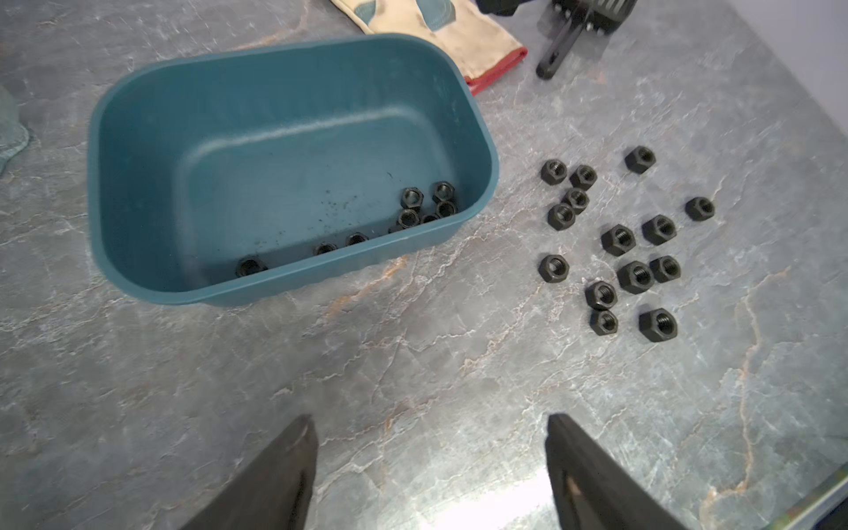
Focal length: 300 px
the teal storage box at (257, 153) left/right of gripper:
Left
forward gap from the gripper tips along the approach axis to the teal storage box:
21 centimeters
Image up/down needed from the gripper's centerline for the teal storage box:
Up
